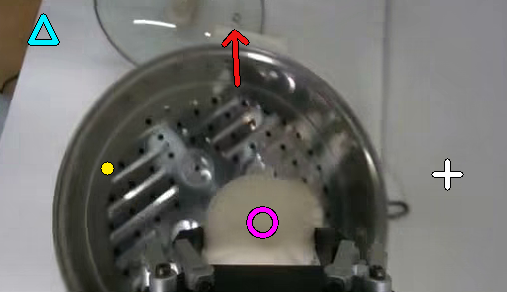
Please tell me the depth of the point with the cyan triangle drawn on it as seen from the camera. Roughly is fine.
around 499 millimeters
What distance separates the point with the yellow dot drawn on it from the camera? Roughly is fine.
around 331 millimeters
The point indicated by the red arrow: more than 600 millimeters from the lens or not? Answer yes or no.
no
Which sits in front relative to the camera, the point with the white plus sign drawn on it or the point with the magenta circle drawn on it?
the point with the magenta circle drawn on it
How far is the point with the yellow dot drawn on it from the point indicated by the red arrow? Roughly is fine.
around 195 millimeters
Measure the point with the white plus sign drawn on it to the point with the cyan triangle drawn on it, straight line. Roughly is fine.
around 721 millimeters
